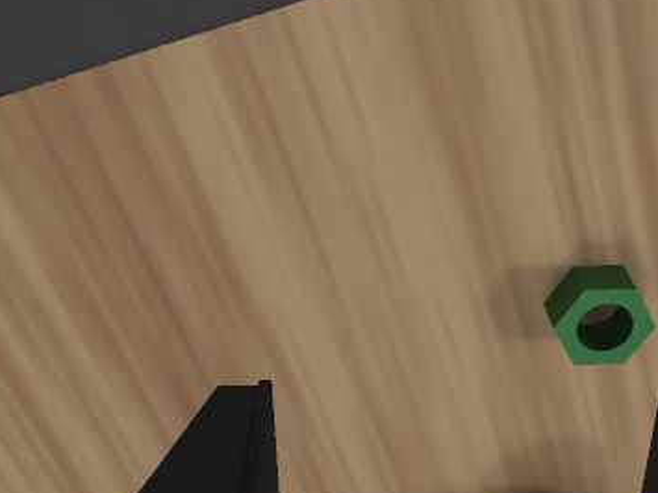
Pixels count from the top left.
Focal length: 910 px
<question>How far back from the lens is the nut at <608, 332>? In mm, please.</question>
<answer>approx. 167 mm</answer>
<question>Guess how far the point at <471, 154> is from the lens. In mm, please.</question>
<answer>approx. 153 mm</answer>
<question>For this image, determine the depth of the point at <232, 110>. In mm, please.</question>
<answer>approx. 149 mm</answer>
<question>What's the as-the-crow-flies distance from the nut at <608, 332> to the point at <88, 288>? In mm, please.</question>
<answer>approx. 95 mm</answer>
